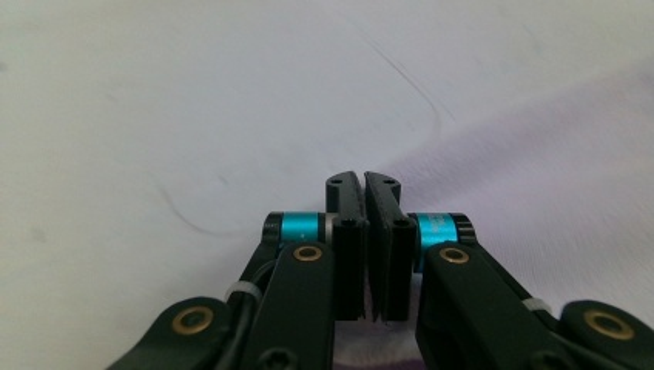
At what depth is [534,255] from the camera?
5.60 inches

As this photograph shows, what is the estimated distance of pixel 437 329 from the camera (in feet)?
0.225

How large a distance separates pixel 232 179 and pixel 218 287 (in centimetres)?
4.6

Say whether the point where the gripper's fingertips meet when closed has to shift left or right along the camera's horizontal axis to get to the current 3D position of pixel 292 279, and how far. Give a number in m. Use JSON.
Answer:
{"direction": "left", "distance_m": 0.017}

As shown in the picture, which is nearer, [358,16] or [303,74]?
[303,74]

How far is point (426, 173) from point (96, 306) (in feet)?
0.458

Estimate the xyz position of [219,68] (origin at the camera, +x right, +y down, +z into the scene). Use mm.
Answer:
(-57, -62, 179)

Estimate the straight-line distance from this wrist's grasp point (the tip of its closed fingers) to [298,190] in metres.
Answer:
0.038

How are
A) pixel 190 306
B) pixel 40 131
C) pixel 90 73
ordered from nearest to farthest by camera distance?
pixel 190 306 → pixel 40 131 → pixel 90 73

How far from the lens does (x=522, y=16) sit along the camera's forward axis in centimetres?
27.5

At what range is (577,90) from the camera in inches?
8.79

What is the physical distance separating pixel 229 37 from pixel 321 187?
0.116 metres

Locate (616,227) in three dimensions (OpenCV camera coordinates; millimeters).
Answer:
(139, 21, 158)

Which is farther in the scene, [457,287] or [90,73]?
[90,73]

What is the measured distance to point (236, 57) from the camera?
7.37 inches

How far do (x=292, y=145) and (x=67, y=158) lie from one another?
0.093m

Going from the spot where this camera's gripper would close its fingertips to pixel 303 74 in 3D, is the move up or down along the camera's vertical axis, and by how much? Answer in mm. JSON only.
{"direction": "up", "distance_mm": 68}

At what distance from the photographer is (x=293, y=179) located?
146 millimetres

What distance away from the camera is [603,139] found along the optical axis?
0.196 m

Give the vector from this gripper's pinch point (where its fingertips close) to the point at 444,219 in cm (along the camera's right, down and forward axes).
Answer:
(2.0, 0.3, -2.7)

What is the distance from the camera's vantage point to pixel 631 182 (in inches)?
7.01

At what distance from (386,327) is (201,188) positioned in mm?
88

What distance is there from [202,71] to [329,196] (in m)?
0.118

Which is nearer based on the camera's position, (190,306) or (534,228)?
(190,306)

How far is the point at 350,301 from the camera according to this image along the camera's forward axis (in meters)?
0.080

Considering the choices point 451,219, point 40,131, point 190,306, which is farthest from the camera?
point 40,131

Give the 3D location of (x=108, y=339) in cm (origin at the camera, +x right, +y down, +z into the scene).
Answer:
(-6.6, 4.8, 10.1)
